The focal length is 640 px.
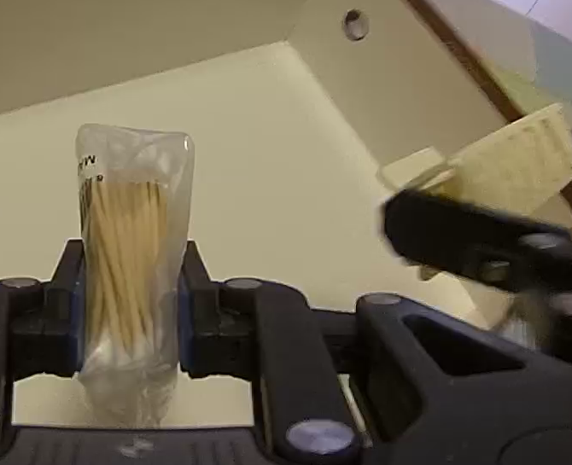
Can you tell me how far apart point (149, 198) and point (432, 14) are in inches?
10.93

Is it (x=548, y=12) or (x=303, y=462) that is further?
(x=548, y=12)

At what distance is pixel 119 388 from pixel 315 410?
0.213 feet

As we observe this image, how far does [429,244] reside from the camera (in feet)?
0.52

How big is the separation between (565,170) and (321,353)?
153 millimetres

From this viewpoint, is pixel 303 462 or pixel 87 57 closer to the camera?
pixel 303 462

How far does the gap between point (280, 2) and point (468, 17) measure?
0.27m

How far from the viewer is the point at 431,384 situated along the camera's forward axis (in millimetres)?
79

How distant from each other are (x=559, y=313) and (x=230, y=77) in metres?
0.34

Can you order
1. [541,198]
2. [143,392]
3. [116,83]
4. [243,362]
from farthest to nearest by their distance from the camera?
1. [116,83]
2. [541,198]
3. [143,392]
4. [243,362]

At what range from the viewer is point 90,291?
0.13 meters

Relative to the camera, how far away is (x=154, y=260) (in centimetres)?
13.3

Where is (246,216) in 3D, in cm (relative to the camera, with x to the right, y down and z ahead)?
(-2.3, -1.0, 37.8)

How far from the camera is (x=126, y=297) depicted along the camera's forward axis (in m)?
0.13

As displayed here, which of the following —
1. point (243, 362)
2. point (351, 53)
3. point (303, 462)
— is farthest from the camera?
point (351, 53)

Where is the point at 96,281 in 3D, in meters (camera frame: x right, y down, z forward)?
(-0.039, 0.011, 0.129)

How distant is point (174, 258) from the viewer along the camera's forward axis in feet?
0.44

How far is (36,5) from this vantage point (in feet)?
0.91

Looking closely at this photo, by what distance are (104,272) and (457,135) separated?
0.29 meters

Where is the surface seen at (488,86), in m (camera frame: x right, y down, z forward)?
(0.119, -0.077, 0.348)

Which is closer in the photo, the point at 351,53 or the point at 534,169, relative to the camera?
the point at 534,169

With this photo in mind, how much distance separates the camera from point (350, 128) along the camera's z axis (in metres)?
0.45

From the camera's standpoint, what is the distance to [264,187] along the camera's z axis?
39.3 cm
